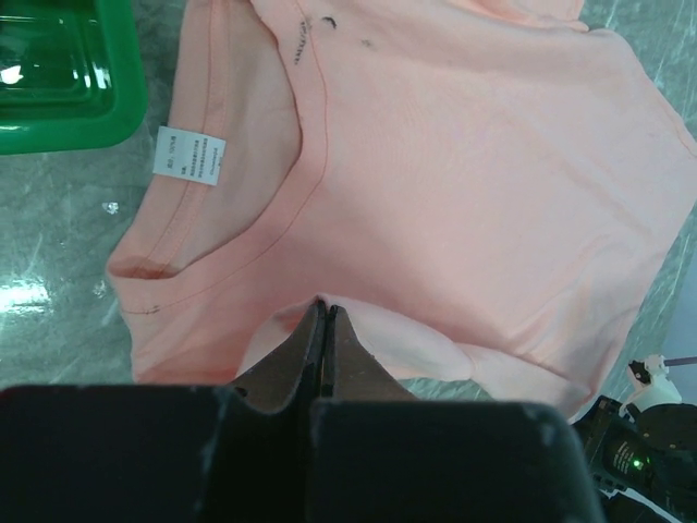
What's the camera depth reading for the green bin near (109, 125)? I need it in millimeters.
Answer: 154 mm
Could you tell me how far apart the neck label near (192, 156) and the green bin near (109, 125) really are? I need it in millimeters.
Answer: 77 mm
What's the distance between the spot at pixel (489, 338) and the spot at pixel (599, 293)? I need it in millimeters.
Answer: 205 mm
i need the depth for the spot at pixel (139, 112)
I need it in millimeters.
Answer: 158 mm
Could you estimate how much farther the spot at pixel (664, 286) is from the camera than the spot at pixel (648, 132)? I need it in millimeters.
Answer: 168 mm
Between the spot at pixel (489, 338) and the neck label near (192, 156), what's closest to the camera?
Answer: the neck label near (192, 156)
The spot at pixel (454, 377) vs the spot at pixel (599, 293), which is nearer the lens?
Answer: the spot at pixel (454, 377)
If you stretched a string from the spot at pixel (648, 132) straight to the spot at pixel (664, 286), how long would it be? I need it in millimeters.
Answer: 286 mm
